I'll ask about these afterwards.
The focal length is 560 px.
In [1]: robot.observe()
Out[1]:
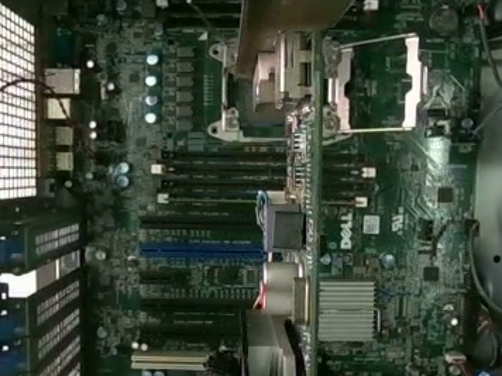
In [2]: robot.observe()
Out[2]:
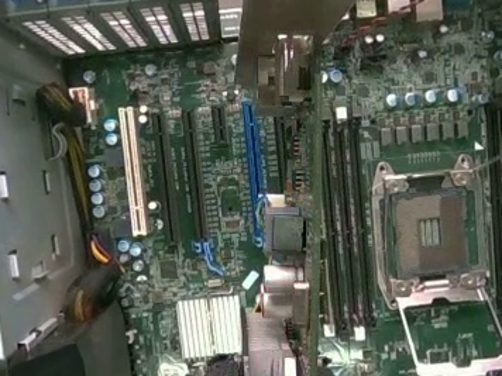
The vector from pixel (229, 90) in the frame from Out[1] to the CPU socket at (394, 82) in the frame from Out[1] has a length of 12 cm.
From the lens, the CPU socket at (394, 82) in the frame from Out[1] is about 40 cm away.
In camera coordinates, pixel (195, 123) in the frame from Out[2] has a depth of 38 cm.
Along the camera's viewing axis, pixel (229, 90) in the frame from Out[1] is 40 cm out.
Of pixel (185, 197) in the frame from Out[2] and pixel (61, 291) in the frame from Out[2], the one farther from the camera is pixel (185, 197) in the frame from Out[2].
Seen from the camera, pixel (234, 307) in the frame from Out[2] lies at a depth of 38 cm.
